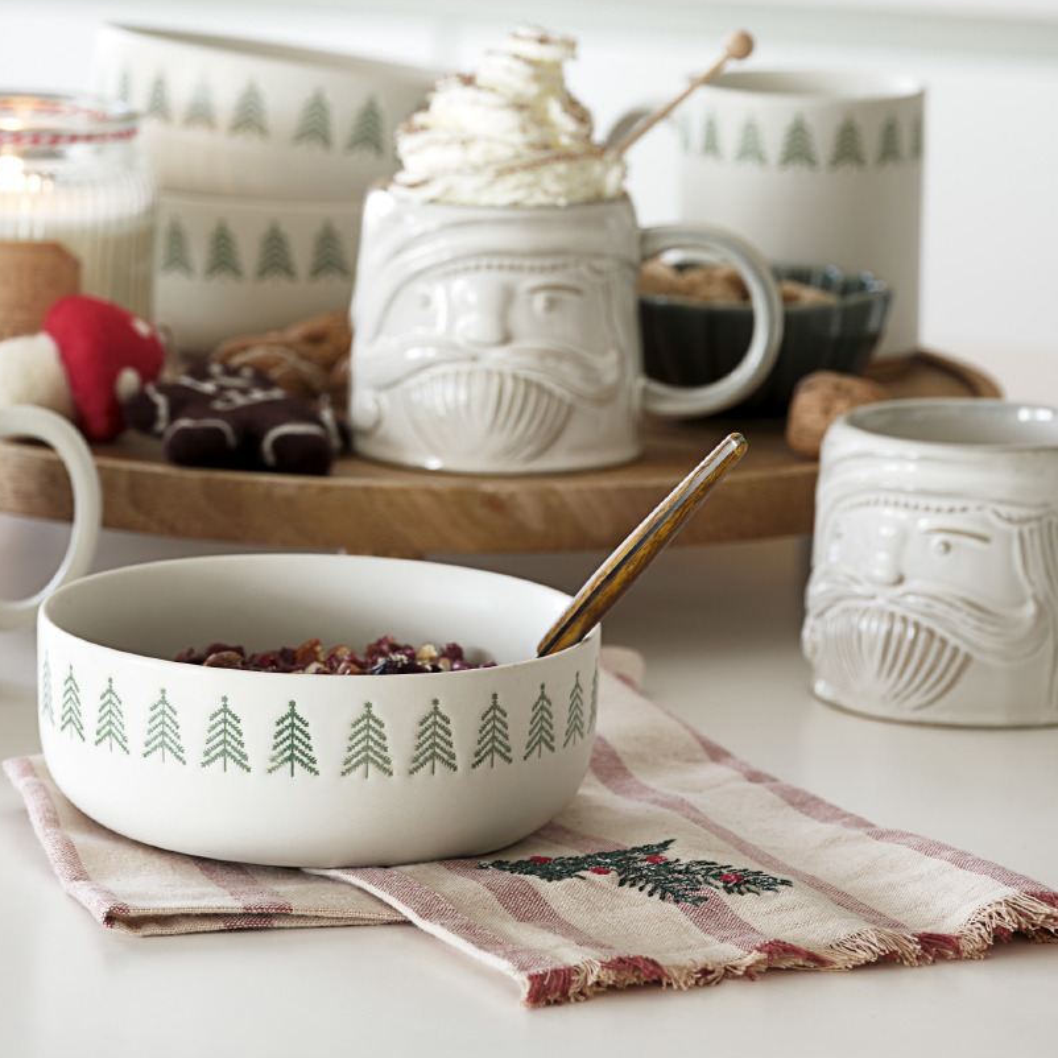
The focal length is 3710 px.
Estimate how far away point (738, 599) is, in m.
1.300
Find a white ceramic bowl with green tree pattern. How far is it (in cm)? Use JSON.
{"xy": [311, 726], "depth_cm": 100.1}
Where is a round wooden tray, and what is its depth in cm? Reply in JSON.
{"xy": [447, 500], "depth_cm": 120.5}
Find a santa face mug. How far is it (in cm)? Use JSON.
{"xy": [520, 334], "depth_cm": 122.1}
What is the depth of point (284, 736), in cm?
100.2
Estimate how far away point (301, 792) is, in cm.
100.5
